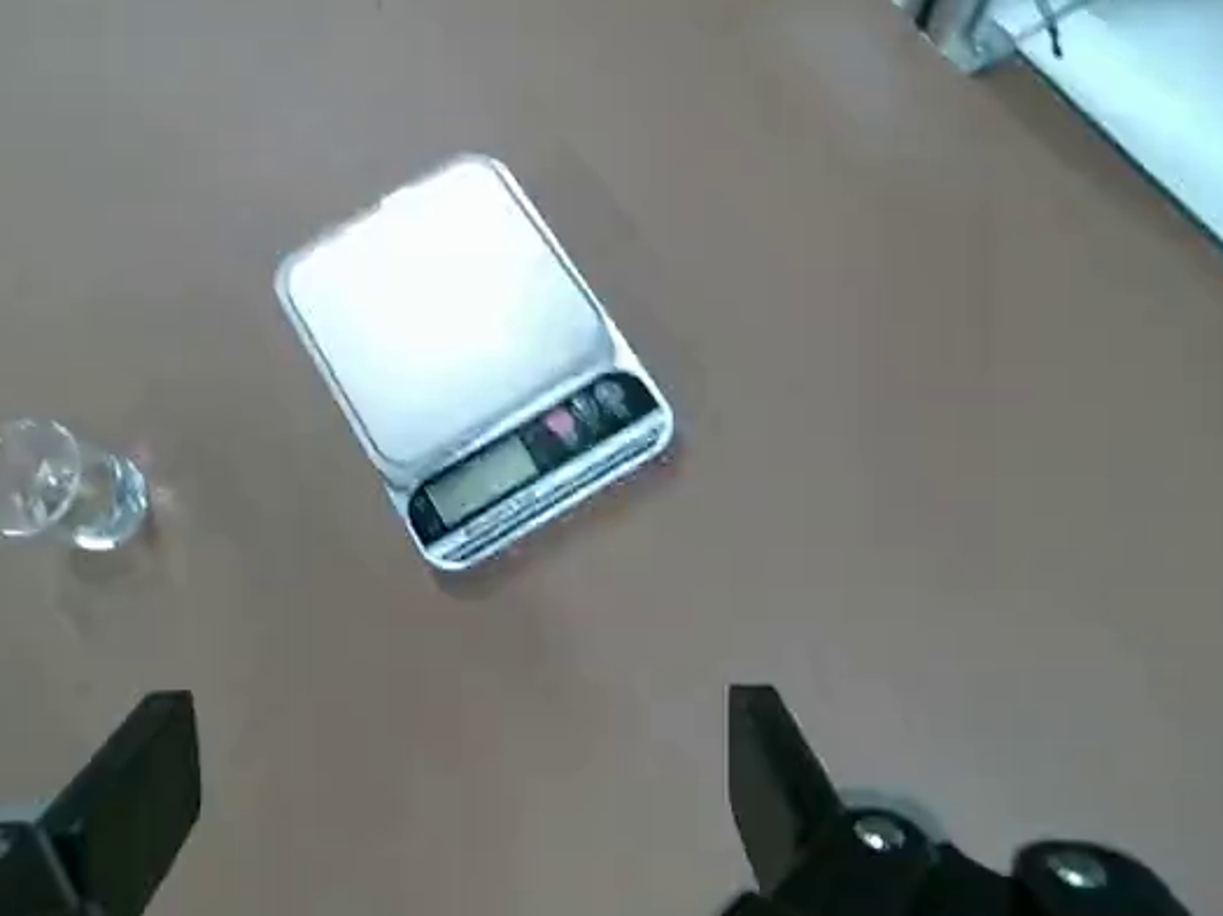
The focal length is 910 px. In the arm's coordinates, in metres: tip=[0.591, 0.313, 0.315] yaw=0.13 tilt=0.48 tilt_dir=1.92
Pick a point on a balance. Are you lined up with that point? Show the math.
Balance: at (499, 402)
Spot straight below the gripper: (578, 703)
Error right in the picture ≈ -0.035 m
Error up in the picture ≈ 0.146 m
Picture right, in the arm's axes = (cos(yaw), sin(yaw)) = (cos(0.13), sin(0.13)) = (0.992, 0.130)
Picture up, in the arm's axes = (-sin(yaw), cos(yaw)) = (-0.130, 0.992)
Move = error right · picture right + error up · picture up = -0.035 · (0.992, 0.130) + 0.146 · (-0.130, 0.992) = (-0.054, 0.140) m
Goal = tip + move = (0.591, 0.313) + (-0.054, 0.140) = (0.537, 0.453) m
Length of the move = √((-0.054)² + 0.140²) = 0.150 m
Lined up (within 0.02 m)? 0.150 ≥ 0.02, so no
